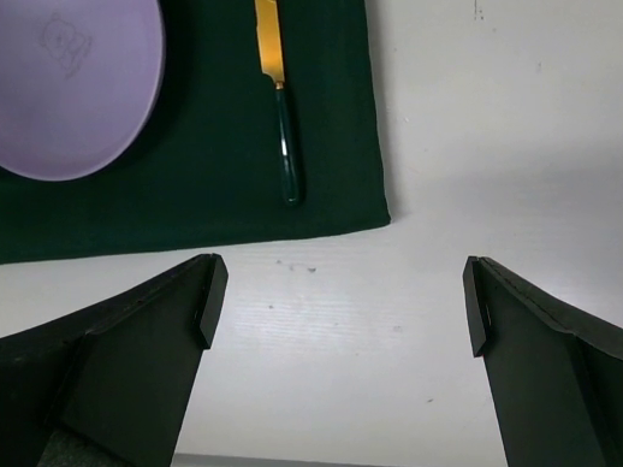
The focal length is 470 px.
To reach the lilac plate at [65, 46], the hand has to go left.
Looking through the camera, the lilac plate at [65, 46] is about 34.6 centimeters away.
